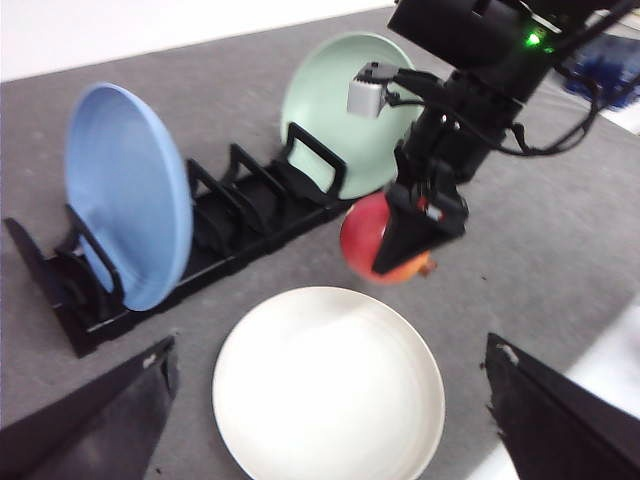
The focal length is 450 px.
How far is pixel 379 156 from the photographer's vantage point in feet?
1.823

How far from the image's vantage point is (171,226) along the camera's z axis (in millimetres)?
364

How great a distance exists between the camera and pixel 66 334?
1.278ft

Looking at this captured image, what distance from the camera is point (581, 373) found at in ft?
1.561

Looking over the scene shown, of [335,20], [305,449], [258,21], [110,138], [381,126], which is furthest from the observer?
[335,20]

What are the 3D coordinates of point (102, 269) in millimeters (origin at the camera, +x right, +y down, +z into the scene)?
(-228, 30, 453)

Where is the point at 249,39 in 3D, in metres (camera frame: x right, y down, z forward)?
(-0.161, -0.385, 0.880)

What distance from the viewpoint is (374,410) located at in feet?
1.358

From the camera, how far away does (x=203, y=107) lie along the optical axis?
706mm

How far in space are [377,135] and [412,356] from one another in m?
0.271

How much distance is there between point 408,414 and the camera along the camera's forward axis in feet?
1.355

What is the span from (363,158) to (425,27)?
27.9 centimetres

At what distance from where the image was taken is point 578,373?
47.5cm

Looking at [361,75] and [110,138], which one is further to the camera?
[110,138]

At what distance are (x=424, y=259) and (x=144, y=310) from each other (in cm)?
27.1

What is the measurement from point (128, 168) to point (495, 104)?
13.12 inches

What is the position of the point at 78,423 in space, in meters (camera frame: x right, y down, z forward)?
(-0.045, 0.033, 0.081)

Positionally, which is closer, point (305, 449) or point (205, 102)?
point (305, 449)

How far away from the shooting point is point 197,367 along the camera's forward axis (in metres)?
0.425

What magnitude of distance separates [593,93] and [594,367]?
0.293 m

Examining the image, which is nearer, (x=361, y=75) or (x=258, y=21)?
(x=361, y=75)

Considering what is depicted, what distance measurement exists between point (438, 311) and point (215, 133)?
1.339 feet

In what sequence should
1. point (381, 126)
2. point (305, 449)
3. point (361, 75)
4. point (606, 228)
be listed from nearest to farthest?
point (361, 75) → point (305, 449) → point (381, 126) → point (606, 228)
